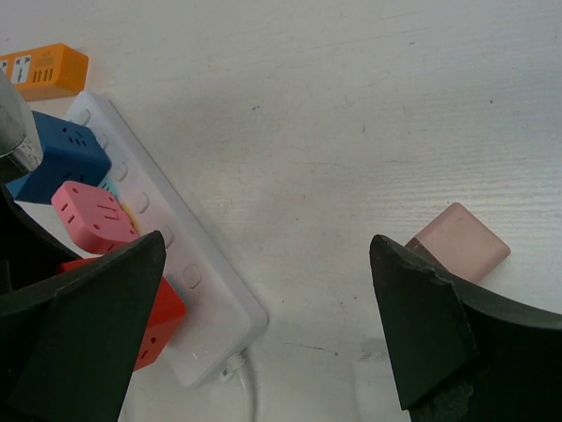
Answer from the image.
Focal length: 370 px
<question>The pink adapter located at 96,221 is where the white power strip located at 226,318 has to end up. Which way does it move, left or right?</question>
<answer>left</answer>
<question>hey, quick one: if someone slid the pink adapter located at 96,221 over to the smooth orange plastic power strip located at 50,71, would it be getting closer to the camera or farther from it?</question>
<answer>farther</answer>
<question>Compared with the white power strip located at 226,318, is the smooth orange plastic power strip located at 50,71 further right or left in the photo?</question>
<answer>left</answer>
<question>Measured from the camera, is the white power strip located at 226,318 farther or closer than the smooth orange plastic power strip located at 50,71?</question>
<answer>closer</answer>
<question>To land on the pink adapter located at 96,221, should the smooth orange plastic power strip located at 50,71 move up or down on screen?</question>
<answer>down</answer>
